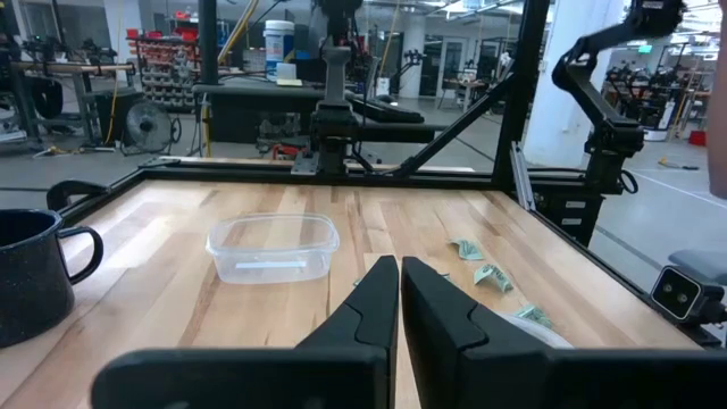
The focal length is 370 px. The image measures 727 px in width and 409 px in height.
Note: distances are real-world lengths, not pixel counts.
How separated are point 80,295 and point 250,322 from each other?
0.555ft

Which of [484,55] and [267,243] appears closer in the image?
[267,243]

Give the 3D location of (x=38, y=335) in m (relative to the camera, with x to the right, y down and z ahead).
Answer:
(-0.279, 0.108, 0.309)

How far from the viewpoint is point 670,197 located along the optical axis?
298.7 centimetres

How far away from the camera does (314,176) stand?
27.85 inches

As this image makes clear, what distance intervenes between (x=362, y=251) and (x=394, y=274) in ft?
1.240

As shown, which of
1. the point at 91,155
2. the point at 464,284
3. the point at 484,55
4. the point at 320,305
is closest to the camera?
the point at 320,305

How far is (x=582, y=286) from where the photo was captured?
1.434ft

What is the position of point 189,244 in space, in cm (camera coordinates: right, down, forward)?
(-21.4, 4.4, 44.1)

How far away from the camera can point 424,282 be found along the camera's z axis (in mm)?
86

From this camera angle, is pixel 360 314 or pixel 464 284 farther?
pixel 464 284

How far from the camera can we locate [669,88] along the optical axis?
155.75 inches

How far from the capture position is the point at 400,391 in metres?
0.278

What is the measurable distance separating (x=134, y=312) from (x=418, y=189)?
0.516 meters

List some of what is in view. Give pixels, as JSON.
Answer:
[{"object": "rectangular tub", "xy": [273, 247]}]

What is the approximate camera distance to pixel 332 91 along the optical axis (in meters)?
0.669

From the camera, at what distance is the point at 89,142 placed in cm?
308.8

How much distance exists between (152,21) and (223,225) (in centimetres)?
397.0
